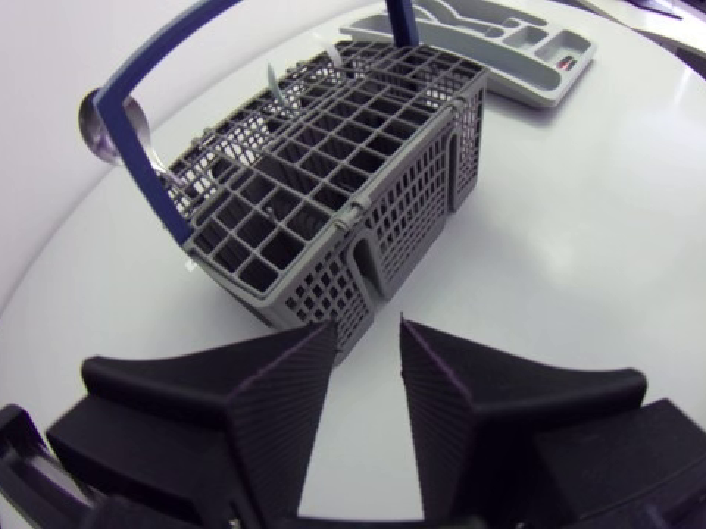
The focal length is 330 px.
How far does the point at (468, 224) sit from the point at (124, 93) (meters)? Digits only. 0.261
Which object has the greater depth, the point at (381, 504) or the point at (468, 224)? point at (468, 224)
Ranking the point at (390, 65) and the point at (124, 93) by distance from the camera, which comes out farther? point at (390, 65)
